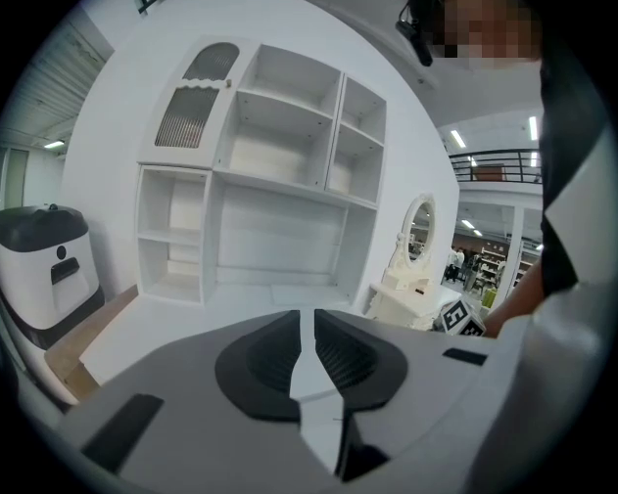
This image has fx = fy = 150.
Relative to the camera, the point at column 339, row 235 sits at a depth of 89.5 cm.
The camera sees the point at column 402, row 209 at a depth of 105.4 cm.
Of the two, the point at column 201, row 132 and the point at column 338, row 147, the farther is the point at column 338, row 147.
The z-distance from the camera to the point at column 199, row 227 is 60.7 cm.
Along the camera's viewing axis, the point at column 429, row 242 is 128.7 cm out.
